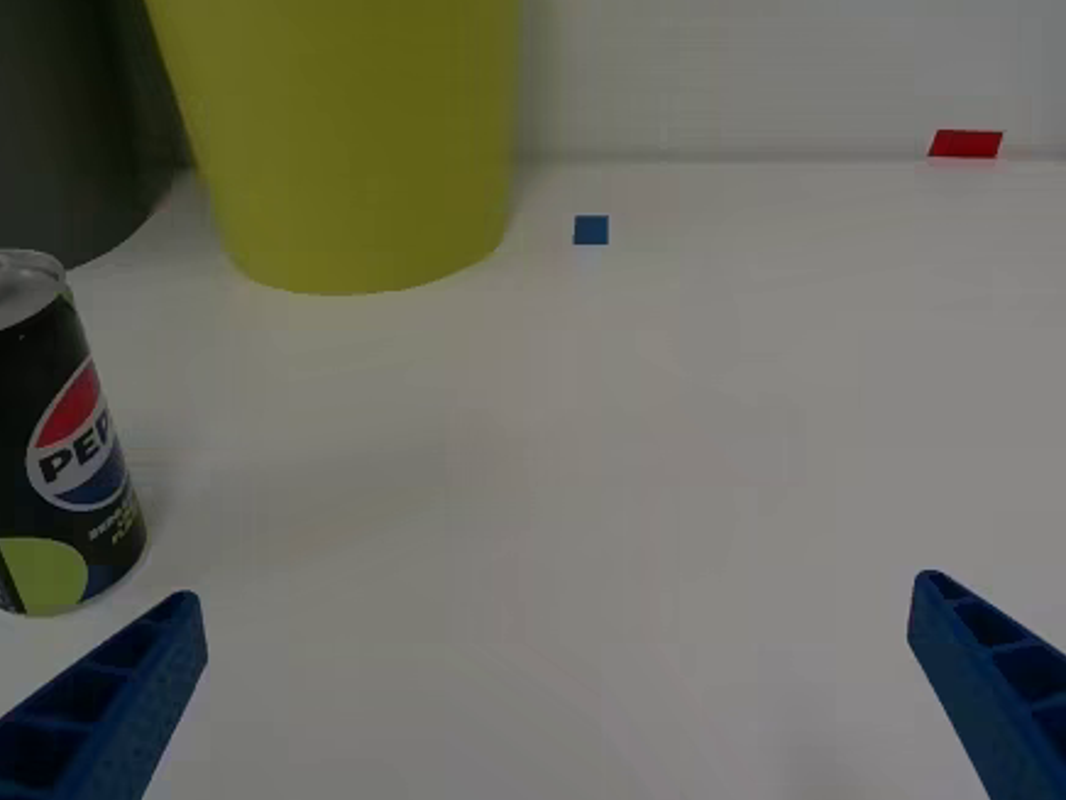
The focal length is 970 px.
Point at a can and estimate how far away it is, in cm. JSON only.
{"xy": [47, 444], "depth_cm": 27.3}
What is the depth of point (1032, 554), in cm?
32.2
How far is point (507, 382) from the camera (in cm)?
41.4
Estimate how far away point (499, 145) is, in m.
0.496
